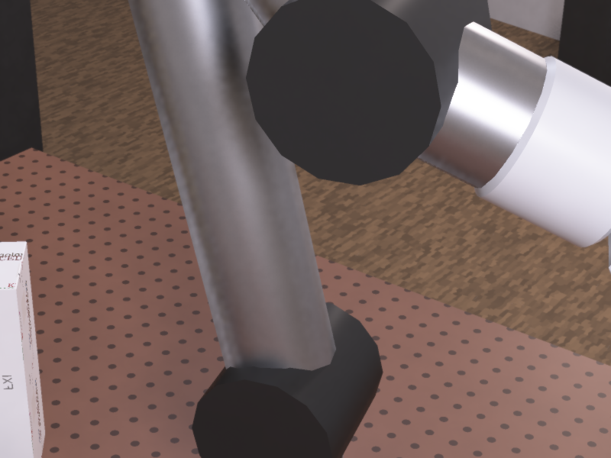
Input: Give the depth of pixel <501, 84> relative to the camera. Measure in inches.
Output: 22.1
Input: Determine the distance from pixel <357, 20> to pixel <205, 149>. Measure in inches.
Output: 6.8
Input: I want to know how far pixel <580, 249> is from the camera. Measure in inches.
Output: 101.0
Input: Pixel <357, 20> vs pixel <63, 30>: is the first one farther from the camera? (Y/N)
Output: N
